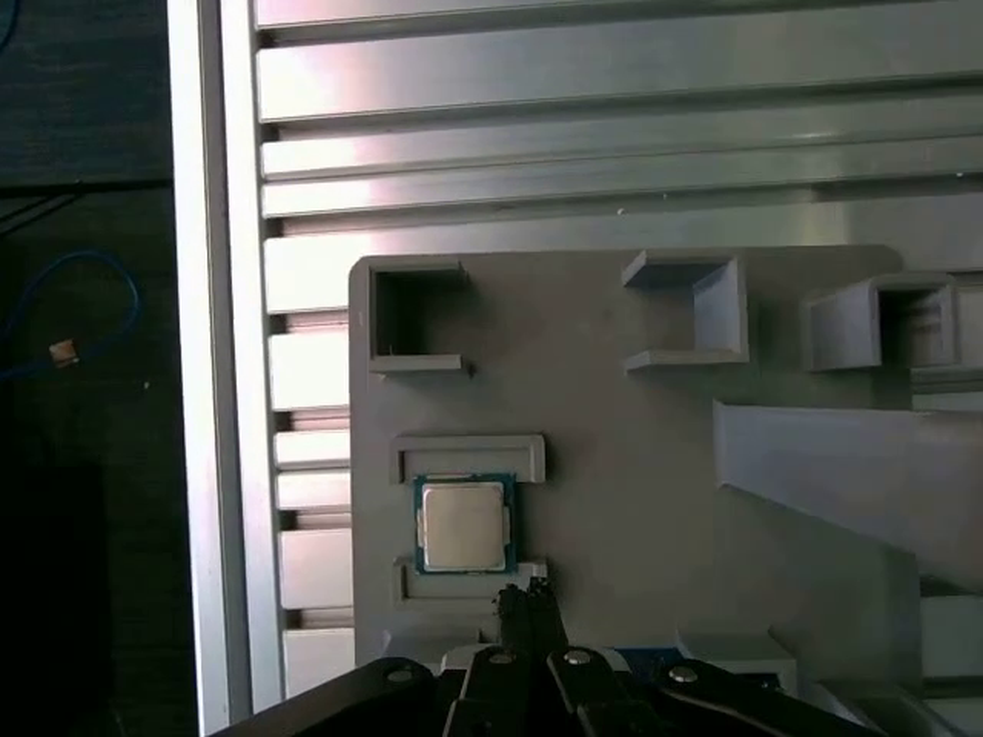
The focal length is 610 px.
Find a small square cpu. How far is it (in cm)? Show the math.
Pixel: (466, 513)
Edges: (417, 524), (512, 524)
Apparent span = 512 - 417 = 95 px
True span ~ 3.5 cm
Depth = focal length * true span / apparent span = 610 * 3.5 / 95 = 22.5 cm
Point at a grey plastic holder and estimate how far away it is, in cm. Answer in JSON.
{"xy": [893, 318], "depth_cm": 21.8}
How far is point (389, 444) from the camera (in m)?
0.228
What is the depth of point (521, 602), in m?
0.154
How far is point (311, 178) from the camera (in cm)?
25.1
